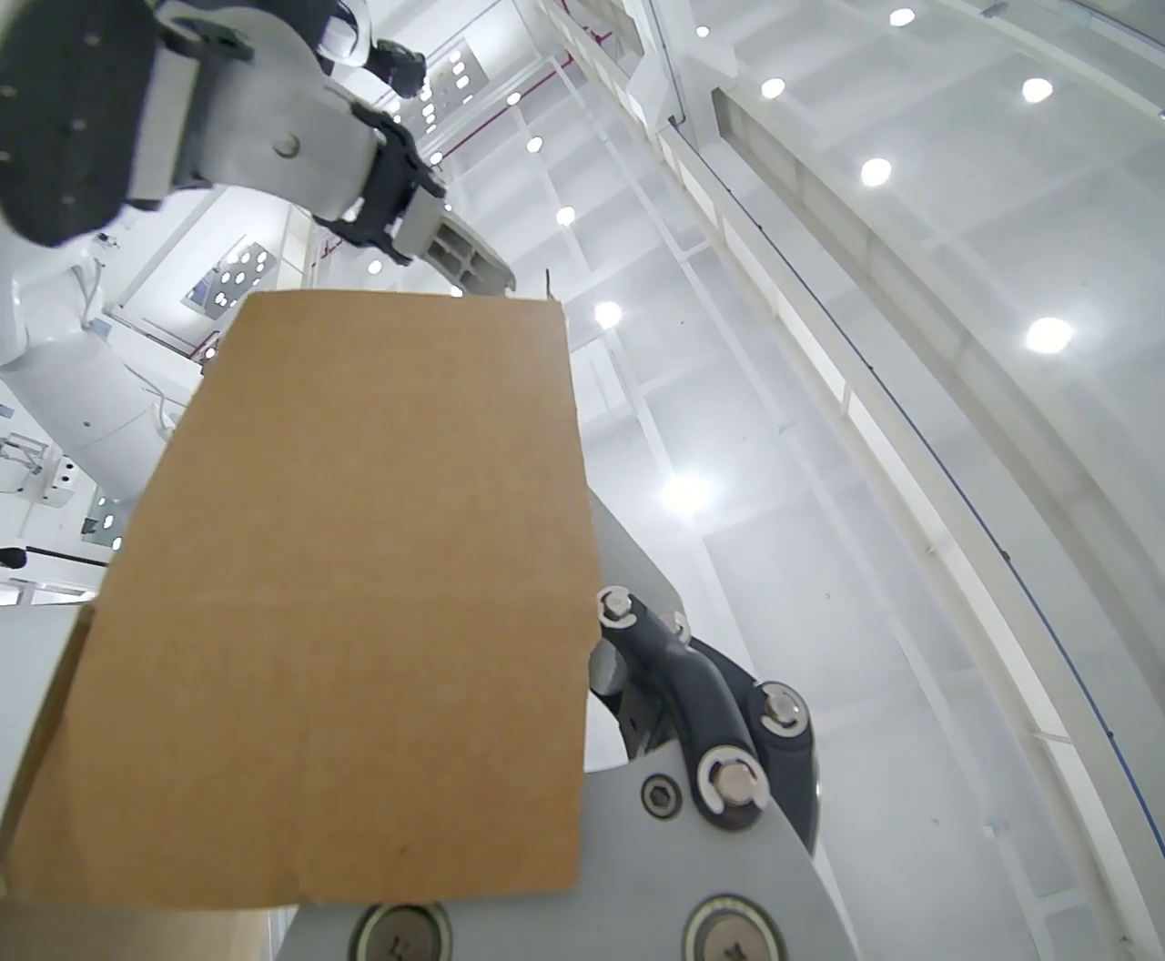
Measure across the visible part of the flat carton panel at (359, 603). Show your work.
Real span ≈ 7.0 cm
Opposite edges: (100, 591), (595, 615)
Apparent span = √((595 - 100)² + (615 - 591)²) = 496 px
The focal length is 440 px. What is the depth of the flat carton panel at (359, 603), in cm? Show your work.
Distance = focal length · real span / apparent span = 440 · 7.0 / 496 = 6.2 cm
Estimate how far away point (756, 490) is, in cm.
480.0
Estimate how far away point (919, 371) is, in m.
4.18
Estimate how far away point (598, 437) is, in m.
5.76
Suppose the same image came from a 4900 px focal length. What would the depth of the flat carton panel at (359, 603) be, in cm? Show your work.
Distance = focal length · real span / apparent span = 4900 · 7.0 / 496 = 69.2 cm
